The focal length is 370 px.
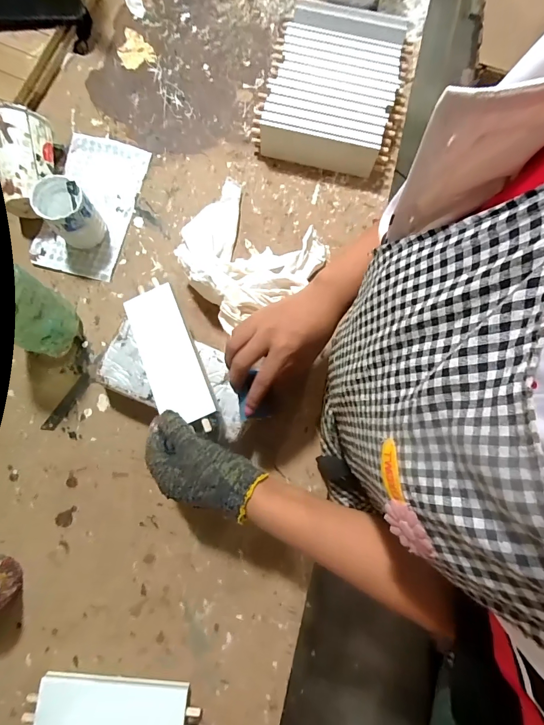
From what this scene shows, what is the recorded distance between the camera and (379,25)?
575mm

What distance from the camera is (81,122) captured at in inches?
23.94

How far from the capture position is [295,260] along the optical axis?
0.536 metres

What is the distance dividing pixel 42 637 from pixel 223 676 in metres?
0.234

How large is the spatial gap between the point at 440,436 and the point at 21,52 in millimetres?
823

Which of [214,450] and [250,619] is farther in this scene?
[250,619]

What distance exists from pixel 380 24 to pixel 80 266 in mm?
604

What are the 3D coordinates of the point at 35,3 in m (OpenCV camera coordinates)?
(-0.389, -0.590, 0.602)

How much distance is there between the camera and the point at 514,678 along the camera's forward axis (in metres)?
0.254

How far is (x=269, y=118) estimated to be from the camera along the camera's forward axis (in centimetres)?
53.5

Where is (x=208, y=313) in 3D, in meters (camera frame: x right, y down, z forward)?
(-0.095, -0.073, 0.550)

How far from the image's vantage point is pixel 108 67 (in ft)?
2.080

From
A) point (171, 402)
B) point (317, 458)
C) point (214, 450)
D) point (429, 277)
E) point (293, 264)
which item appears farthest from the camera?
point (293, 264)

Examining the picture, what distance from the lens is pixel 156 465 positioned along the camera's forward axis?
0.402 meters

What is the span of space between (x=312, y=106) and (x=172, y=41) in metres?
0.318

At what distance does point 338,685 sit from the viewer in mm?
1199

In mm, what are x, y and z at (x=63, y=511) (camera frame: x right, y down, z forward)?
(-280, 200, 495)

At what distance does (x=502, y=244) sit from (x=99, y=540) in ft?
1.794

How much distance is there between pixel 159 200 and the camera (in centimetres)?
58.4

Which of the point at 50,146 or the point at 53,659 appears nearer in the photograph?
the point at 53,659

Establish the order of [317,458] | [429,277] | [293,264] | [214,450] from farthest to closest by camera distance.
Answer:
1. [293,264]
2. [317,458]
3. [214,450]
4. [429,277]

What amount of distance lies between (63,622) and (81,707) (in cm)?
9.3

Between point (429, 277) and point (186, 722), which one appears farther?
point (186, 722)
